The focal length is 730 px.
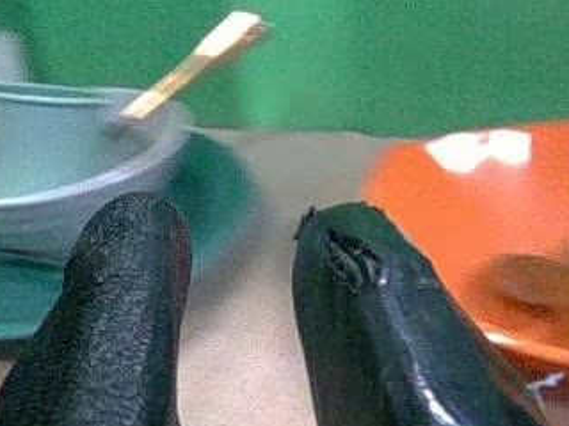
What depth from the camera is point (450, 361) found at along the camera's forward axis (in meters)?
0.068

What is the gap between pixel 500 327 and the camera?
314mm

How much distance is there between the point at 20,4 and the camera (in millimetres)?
524

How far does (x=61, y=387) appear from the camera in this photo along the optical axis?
0.202 ft

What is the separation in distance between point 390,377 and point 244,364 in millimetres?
252

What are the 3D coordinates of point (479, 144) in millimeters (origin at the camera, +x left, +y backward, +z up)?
(-96, -376, 35)

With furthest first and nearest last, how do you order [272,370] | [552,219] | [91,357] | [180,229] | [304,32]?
[304,32] → [552,219] → [272,370] → [180,229] → [91,357]

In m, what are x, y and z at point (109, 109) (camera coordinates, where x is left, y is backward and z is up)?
(0.093, -0.373, 0.055)

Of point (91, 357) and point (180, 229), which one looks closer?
point (91, 357)

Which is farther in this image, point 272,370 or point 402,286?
point 272,370

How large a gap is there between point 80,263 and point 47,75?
51.2cm

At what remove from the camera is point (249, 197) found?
373mm

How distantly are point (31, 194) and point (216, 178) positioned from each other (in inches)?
4.25

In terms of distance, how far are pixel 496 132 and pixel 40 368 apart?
13.54 inches

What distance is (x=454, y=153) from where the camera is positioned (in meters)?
0.372

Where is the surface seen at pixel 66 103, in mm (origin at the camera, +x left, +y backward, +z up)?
(107, -343, 54)

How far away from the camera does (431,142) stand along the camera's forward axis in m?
0.369

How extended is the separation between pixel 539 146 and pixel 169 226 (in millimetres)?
325

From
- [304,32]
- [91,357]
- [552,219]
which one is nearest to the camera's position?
[91,357]

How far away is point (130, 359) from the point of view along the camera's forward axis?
6.4 centimetres

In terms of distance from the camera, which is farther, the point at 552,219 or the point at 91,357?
the point at 552,219

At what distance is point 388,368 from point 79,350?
28 mm

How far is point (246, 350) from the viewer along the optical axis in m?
0.320
